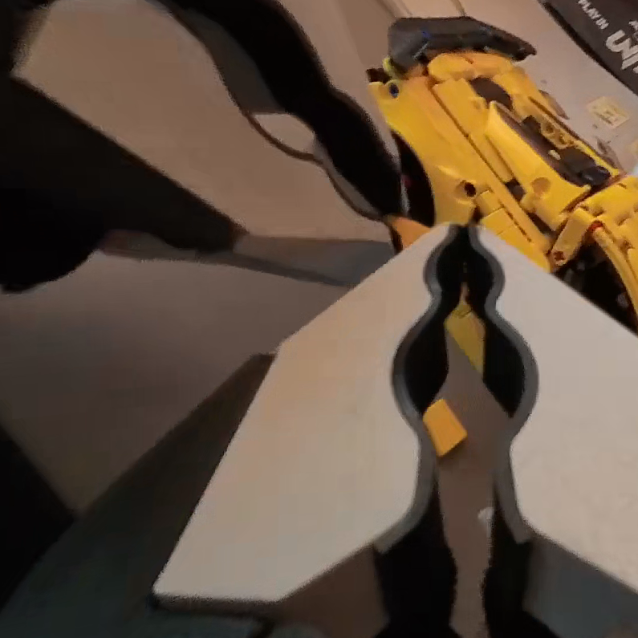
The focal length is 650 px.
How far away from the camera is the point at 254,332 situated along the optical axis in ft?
0.707

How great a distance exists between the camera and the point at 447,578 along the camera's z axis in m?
0.199

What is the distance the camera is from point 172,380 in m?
0.196

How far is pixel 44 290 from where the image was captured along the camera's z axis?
195 mm

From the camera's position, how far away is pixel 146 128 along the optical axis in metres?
0.103

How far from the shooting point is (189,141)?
0.109 meters

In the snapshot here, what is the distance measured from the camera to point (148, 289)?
0.208m

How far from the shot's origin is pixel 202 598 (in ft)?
0.228
